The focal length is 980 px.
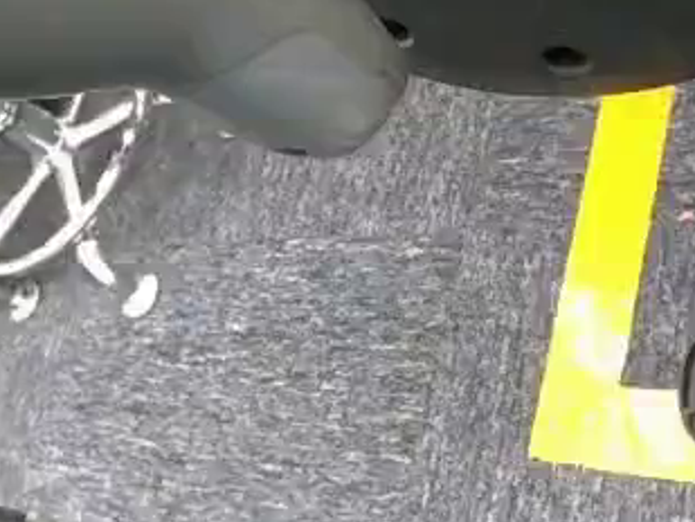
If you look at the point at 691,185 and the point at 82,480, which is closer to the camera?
the point at 691,185

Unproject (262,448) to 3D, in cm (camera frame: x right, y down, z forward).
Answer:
(-6.6, 14.7, 75.6)

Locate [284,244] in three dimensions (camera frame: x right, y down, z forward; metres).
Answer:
(-0.052, -0.013, 0.829)

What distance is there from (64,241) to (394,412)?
0.404 meters

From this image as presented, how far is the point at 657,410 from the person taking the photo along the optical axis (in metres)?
0.583

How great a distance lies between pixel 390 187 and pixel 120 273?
300 millimetres

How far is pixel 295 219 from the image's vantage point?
83.3 centimetres

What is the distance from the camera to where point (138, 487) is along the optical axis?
0.817 metres

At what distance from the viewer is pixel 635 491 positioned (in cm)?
56.9

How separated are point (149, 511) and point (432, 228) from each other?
328 millimetres

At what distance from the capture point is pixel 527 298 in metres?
0.670

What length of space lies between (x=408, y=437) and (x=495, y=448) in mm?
71

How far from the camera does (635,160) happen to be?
664 mm

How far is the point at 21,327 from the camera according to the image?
996mm

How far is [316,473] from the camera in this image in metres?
0.715

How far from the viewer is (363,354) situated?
73.4 centimetres

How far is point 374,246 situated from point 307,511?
21.2 centimetres

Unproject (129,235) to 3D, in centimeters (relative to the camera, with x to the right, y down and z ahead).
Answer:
(-20.7, -2.3, 95.1)

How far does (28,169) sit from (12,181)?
23 millimetres
